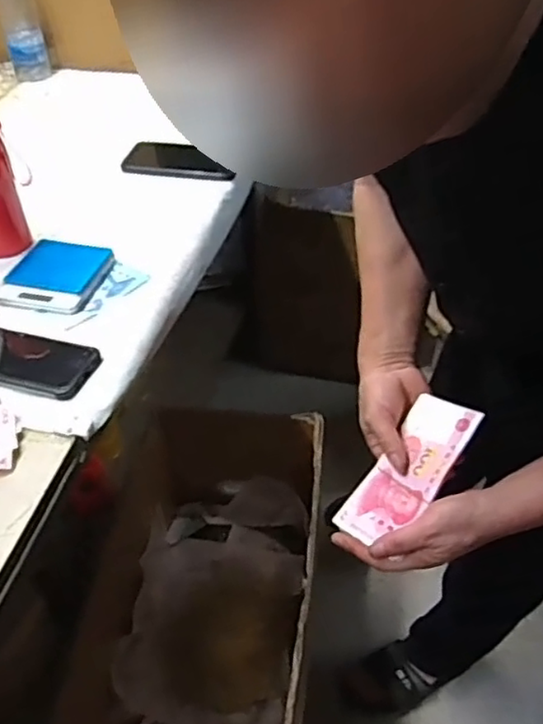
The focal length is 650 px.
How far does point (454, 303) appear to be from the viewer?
0.712m

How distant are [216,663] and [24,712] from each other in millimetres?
299

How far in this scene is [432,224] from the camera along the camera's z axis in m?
0.678

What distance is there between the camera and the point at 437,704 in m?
1.106

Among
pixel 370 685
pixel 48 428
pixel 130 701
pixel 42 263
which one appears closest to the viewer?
pixel 48 428

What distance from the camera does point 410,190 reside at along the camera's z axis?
674 millimetres

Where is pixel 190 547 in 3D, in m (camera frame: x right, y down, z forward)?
(-0.154, 0.354, 1.188)

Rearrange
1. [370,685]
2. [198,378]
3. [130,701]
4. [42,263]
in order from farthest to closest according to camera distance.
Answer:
[198,378] > [370,685] > [130,701] > [42,263]

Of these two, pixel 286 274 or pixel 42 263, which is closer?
pixel 42 263

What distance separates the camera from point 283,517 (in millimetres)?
1225

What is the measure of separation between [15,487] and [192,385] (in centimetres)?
92.5

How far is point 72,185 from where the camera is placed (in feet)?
2.914

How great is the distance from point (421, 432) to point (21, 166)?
1.961 ft

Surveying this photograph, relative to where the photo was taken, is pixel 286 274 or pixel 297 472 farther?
pixel 286 274

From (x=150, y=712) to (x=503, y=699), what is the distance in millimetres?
650

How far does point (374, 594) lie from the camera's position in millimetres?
1269

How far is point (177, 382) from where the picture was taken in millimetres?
1461

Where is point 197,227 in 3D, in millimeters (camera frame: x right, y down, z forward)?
(-100, -173, 911)

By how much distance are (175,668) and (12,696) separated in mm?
255

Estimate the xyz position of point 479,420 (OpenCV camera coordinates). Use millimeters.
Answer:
(191, 56, 600)

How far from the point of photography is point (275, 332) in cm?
169.2

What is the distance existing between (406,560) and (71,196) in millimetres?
636

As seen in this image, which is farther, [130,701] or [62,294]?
[130,701]
